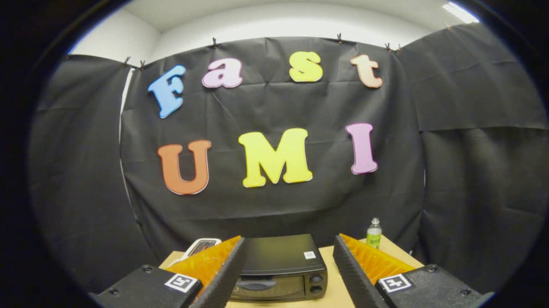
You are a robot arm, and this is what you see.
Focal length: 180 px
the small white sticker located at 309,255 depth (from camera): 16.8in
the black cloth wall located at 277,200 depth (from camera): 33.4in
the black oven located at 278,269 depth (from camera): 14.8in
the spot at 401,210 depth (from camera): 33.0in
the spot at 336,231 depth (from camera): 32.6in
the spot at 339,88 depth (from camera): 37.7in
